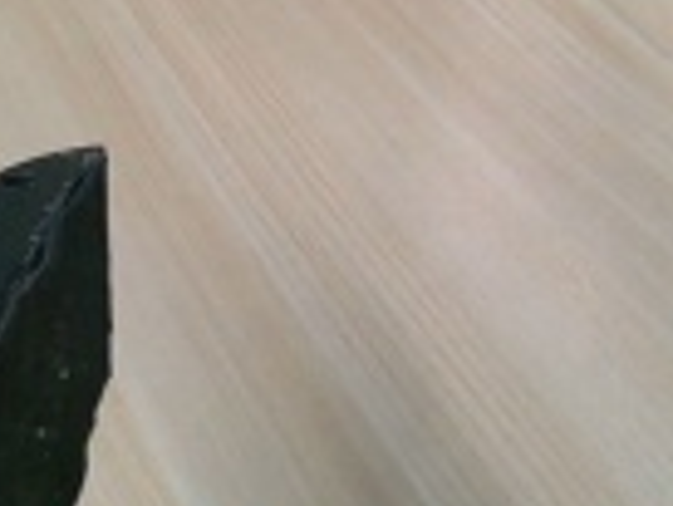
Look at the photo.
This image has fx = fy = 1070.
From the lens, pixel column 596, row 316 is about 18.4 cm away.
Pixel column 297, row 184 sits 20.4 cm from the camera.
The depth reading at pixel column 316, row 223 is 19.9 cm.
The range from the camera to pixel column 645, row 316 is 18.3 cm.
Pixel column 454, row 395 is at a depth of 17.9 cm.
